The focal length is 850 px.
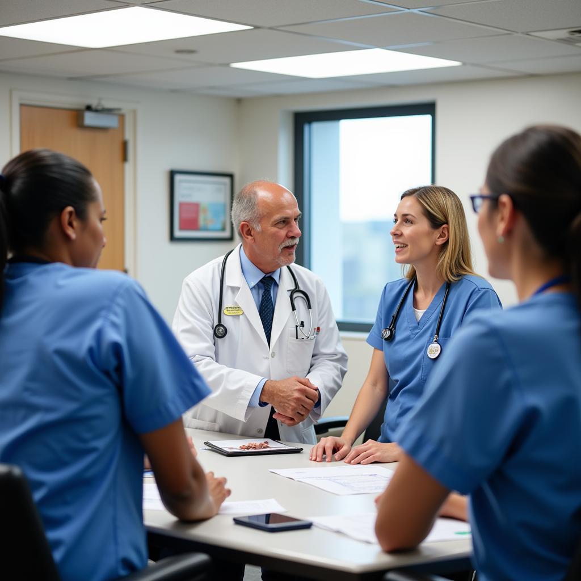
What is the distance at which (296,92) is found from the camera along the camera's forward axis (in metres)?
5.64

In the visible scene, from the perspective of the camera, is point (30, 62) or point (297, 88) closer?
point (30, 62)

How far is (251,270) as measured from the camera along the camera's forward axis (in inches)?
119

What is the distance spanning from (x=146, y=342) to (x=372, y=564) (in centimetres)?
56

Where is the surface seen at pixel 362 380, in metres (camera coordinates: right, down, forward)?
(0.46, 0.58, 5.41)

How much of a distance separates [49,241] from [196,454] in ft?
3.47

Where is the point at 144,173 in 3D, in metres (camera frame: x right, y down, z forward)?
(-0.94, -0.75, 5.50)

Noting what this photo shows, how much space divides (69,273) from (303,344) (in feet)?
5.15

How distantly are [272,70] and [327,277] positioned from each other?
1.73 metres

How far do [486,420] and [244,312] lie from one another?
174cm

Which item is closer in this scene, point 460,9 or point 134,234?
point 460,9

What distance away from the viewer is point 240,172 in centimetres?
610

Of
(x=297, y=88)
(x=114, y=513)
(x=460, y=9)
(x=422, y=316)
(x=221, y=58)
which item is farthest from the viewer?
(x=297, y=88)

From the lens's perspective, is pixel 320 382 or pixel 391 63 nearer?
pixel 320 382

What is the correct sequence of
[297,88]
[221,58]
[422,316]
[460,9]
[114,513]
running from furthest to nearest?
1. [297,88]
2. [221,58]
3. [460,9]
4. [422,316]
5. [114,513]

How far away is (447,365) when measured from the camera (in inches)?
50.4

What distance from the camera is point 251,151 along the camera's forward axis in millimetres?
6035

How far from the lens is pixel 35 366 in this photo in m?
1.41

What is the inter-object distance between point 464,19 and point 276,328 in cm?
155

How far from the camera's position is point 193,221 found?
5.80 meters

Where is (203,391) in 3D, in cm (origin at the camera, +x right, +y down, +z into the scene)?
(-16, 18, 154)

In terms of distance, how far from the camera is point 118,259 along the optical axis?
213 inches

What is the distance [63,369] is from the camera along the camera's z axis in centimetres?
139
